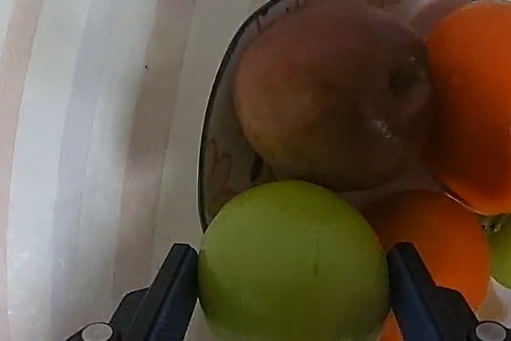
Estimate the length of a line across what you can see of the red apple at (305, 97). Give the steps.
True size ≈ 6.0 cm
Edge pixels: (234, 105), (431, 84)
Size in the image = √((431 − 234)² + (105 − 84)²) = 198 px
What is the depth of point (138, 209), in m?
0.16
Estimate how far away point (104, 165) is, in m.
0.16
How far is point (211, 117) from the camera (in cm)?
13.9
